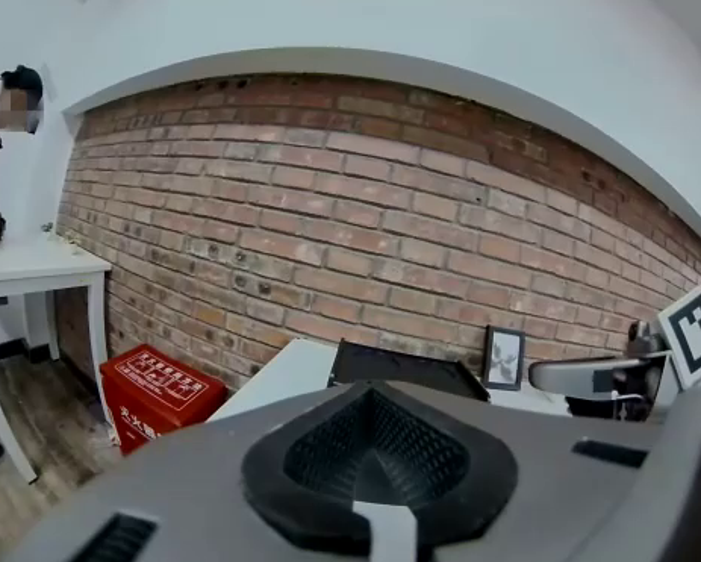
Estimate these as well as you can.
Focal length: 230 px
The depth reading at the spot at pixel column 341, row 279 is 21.7 in.
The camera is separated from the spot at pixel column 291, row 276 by 22.3 in.
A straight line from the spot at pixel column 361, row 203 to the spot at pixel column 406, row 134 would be 8.5 in long.
